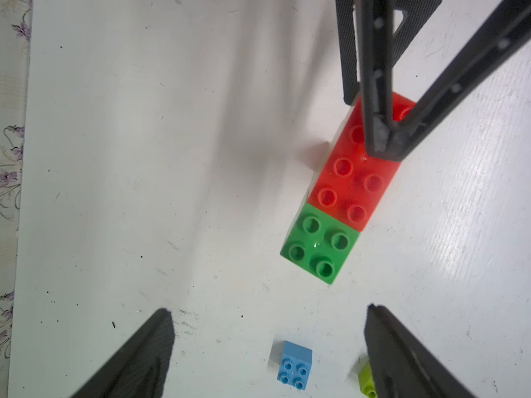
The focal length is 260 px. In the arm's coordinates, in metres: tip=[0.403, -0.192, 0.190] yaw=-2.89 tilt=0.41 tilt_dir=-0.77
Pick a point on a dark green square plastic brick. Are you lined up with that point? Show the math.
Dark green square plastic brick: pixel (321, 240)
Where the gripper would land: (290, 266)
Gap right in the image ≈ 0.015 m
Gap up in the image ≈ 0.014 m
Image right, in the arm's axes = (cos(yaw), sin(yaw)) = (cos(-2.89), sin(-2.89)) = (-0.969, -0.249)
Image up, in the arm's axes = (-sin(yaw), cos(yaw)) = (0.249, -0.969)
Move = gap right * image right + gap up * image up = 0.015 * (-0.969, -0.249) + 0.014 * (0.249, -0.969) = (-0.011, -0.017) m
New position = tip + move = (0.403, -0.192) + (-0.011, -0.017) = (0.392, -0.209) m
Length of the move = sqrt((-0.011)^2 + (-0.017)^2) = 0.02025 m
Lined up (within 0.02 m)? 0.02025 >= 0.02, so no
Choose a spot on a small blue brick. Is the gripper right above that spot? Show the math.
Small blue brick: pixel (295, 366)
Where the gripper would land: (290, 266)
Gap right in the image ≈ -0.014 m
Gap up in the image ≈ -0.160 m
Image right, in the arm's axes = (cos(yaw), sin(yaw)) = (cos(-2.89), sin(-2.89)) = (-0.969, -0.249)
Image up, in the arm's axes = (-sin(yaw), cos(yaw)) = (0.249, -0.969)
Move = gap right * image right + gap up * image up = -0.014 * (-0.969, -0.249) + (-0.160) * (0.249, -0.969) = (-0.026, 0.159) m
New position = tip + move = (0.403, -0.192) + (-0.026, 0.159) = (0.377, -0.033) m
Length of the move = sqrt((-0.026)^2 + 0.159^2) = 0.161 m
Lined up (within 0.02 m)? 0.161 >= 0.02, so no
